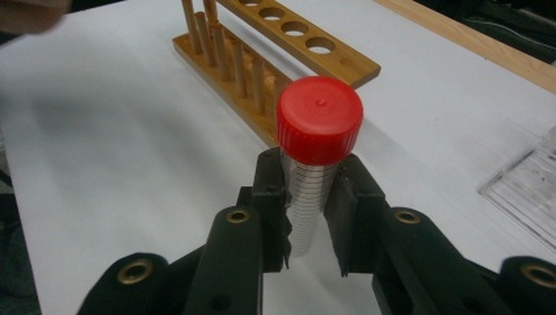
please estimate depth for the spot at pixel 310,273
About 0.199 meters.
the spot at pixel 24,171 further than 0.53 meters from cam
No.
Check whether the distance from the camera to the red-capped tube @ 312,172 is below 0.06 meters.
No.
